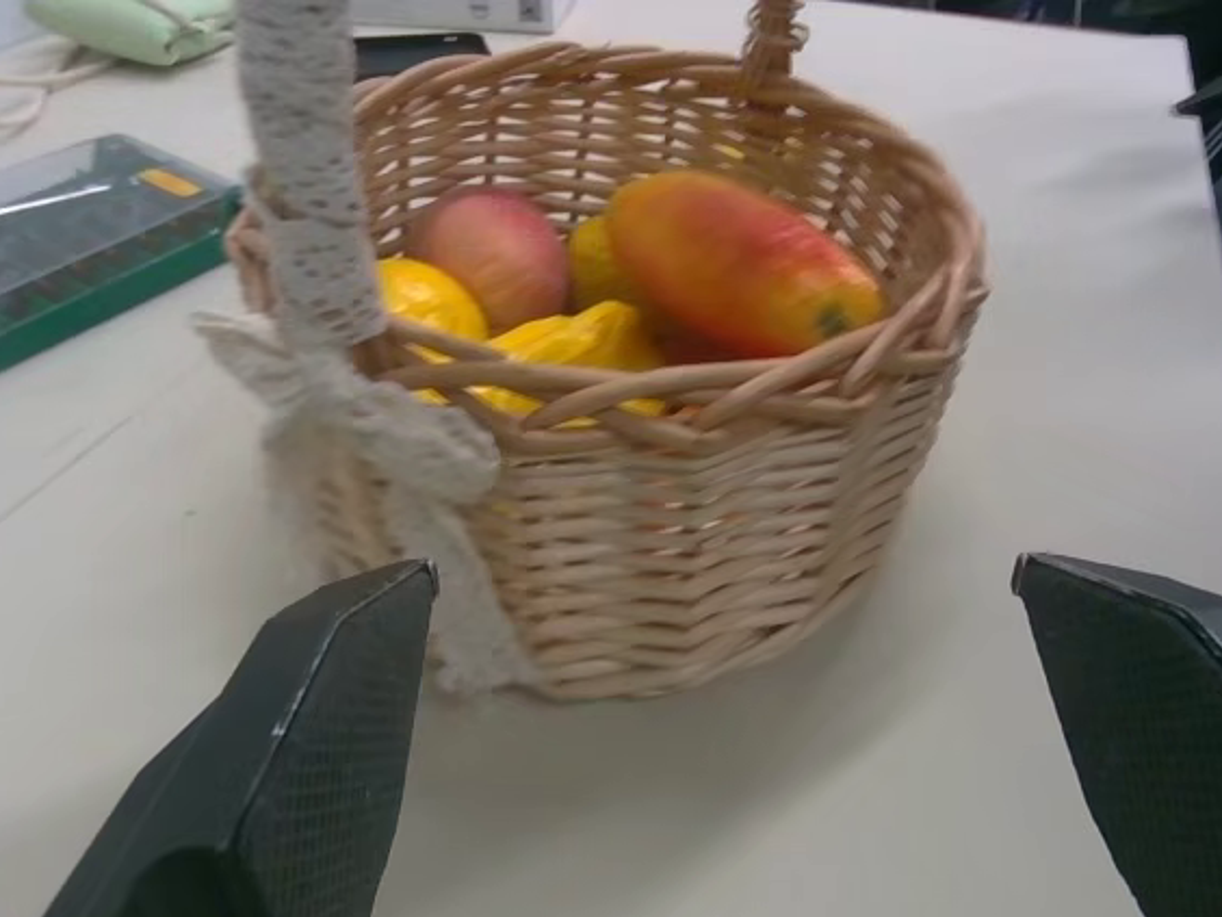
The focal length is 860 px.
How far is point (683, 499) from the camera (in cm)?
17.7
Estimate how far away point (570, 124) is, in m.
0.308
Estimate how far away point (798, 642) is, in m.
0.245
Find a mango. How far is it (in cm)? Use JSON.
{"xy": [739, 269], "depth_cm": 23.6}
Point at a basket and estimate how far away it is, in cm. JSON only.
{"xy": [653, 553], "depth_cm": 18.9}
